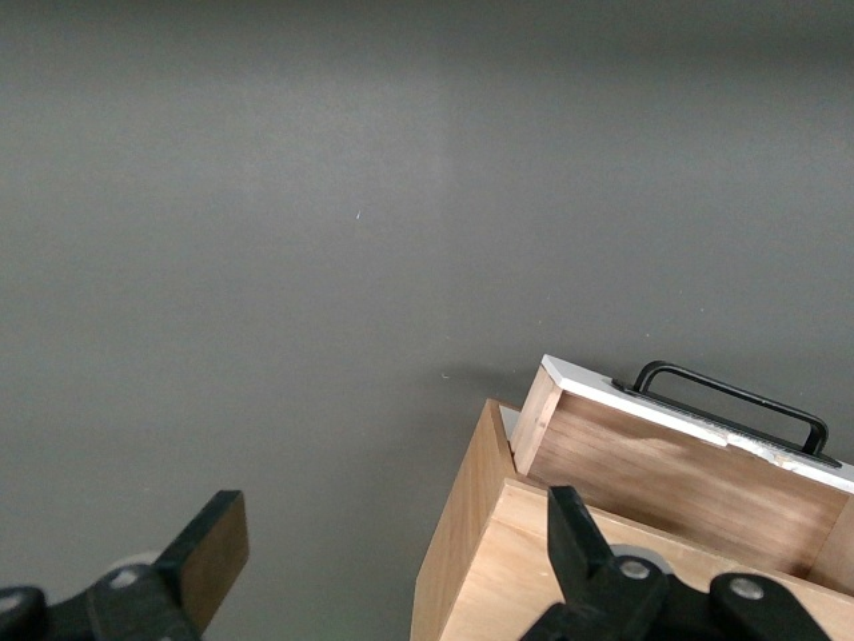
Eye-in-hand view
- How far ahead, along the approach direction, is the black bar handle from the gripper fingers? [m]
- Still 0.272 meters.
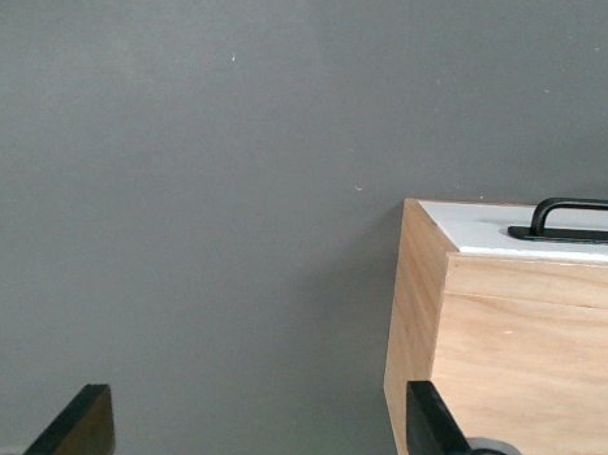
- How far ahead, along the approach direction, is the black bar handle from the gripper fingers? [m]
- Still 0.269 meters.
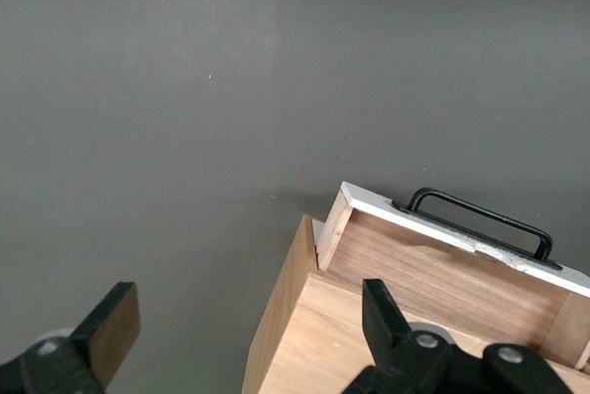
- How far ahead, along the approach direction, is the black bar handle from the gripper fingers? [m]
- Still 0.270 meters.
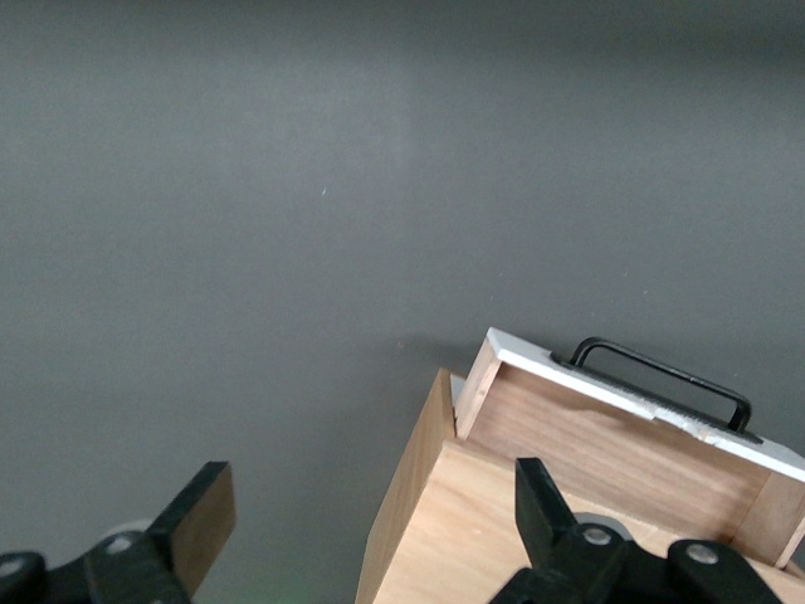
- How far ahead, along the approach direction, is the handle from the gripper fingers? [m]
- Still 0.273 meters.
